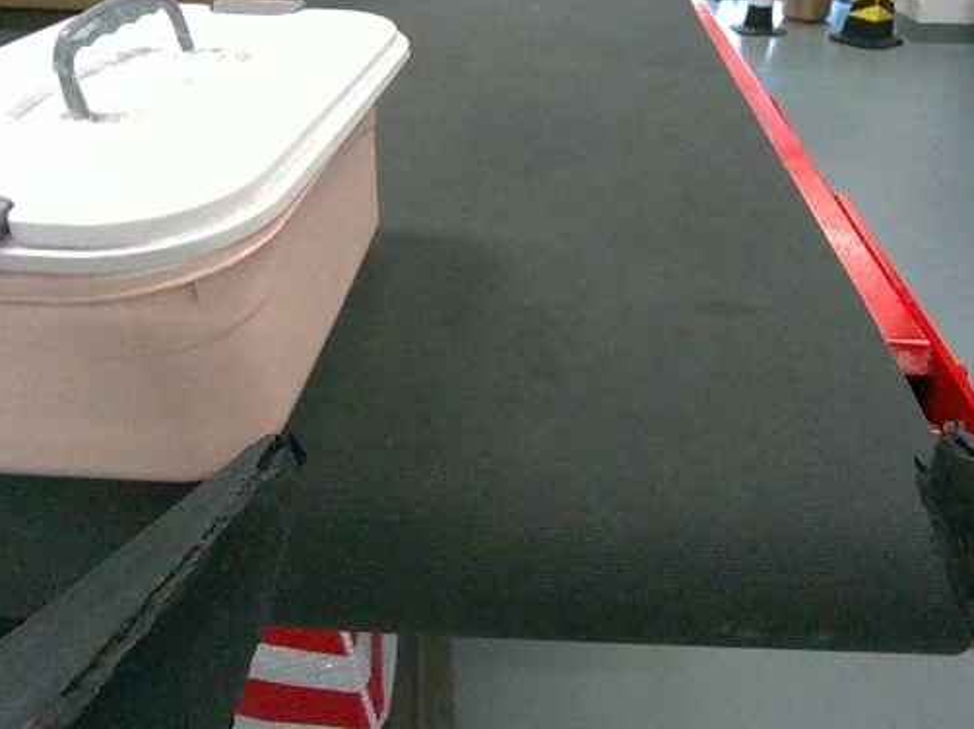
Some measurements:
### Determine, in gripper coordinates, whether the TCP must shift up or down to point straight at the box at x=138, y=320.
Down.

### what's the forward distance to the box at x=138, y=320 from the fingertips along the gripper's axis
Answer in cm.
17.8 centimetres.

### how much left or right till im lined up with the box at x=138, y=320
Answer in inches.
Left by 6.7 inches.

